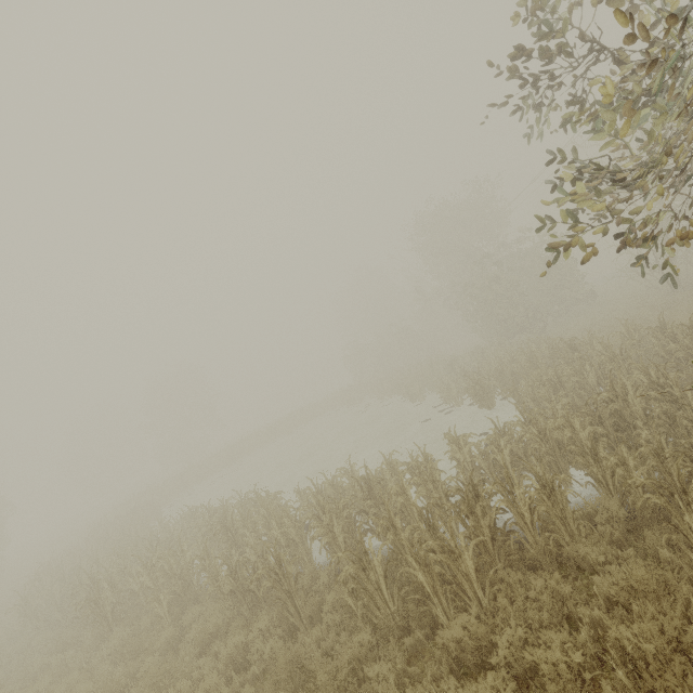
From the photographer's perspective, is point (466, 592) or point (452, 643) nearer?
point (452, 643)

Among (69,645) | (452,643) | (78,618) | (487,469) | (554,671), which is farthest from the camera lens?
(78,618)

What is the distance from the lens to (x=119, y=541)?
17.4m

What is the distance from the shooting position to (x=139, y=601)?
37.0ft

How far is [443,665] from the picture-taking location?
4.91 m

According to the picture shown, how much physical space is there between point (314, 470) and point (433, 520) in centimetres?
1538

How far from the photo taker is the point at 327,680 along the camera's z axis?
5551 mm

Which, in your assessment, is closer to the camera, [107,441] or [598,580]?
[598,580]

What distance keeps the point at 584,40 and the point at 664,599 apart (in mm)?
7078

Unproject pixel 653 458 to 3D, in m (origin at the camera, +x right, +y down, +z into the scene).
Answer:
(5.17, 1.89, 5.84)

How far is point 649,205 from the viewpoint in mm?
3709

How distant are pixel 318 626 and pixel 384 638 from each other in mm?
1362

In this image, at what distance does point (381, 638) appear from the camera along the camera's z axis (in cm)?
603

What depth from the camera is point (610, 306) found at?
2122 centimetres

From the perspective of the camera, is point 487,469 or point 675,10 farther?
point 487,469

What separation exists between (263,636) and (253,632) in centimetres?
43

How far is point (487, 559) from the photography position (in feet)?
18.0

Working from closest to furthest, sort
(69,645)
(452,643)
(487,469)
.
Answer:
(452,643), (487,469), (69,645)

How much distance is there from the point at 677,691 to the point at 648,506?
295 cm
